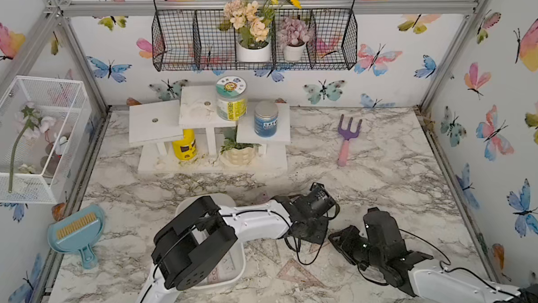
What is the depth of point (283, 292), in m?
0.836
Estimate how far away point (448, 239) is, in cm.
92.2
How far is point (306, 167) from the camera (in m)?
1.077
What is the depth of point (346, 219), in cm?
96.1
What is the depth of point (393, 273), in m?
0.656
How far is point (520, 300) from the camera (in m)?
0.470
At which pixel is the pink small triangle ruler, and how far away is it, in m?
(311, 279), 0.856 m
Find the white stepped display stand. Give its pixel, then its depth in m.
(186, 133), 0.979 m
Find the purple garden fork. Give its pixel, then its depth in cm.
(348, 133), 116.4 cm
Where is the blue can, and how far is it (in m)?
(266, 112), 0.898 m
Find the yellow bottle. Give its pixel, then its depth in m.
(185, 148), 1.025 m
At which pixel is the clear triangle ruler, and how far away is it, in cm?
(270, 247), 90.8 cm
